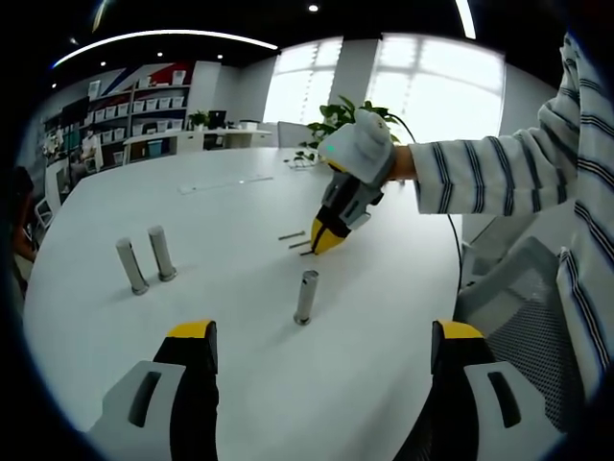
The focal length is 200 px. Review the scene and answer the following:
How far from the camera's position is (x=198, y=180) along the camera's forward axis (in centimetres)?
49.3

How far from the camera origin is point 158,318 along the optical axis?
145 mm

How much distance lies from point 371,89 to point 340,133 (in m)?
2.706

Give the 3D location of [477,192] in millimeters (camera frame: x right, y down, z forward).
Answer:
(204, -56, 203)

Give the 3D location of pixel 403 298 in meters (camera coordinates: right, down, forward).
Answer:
(0.113, 0.085, 0.252)

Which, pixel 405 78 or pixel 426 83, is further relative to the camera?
pixel 405 78

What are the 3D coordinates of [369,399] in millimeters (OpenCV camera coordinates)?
(43, 141, 130)

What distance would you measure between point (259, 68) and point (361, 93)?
292.2 centimetres

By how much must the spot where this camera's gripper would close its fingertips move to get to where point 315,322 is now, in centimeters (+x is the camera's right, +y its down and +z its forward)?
(-0.9, 3.2, 8.3)

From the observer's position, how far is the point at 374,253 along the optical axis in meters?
0.339

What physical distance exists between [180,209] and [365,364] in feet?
1.326

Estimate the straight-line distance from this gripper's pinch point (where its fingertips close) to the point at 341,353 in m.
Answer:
0.078

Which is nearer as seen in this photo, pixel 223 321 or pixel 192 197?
pixel 223 321

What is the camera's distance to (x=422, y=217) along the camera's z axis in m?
0.571

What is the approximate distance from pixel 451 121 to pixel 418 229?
2121 mm

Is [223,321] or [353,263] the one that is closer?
[223,321]

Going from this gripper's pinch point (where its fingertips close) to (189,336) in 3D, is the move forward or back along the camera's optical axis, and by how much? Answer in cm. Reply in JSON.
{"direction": "back", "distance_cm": 4.3}

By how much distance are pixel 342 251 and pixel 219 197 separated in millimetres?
302

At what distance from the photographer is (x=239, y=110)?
404.5cm

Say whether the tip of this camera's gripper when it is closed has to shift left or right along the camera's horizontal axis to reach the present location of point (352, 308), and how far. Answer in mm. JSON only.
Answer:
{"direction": "right", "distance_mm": 34}

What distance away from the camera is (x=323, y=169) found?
34.17 inches

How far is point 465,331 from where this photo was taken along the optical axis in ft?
0.252

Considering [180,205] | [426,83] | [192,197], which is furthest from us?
[426,83]

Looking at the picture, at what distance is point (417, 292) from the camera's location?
0.267 metres

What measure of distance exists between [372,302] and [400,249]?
0.551ft

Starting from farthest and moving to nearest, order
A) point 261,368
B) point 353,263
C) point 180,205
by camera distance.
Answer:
point 180,205, point 353,263, point 261,368

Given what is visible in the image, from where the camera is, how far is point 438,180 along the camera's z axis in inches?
8.50
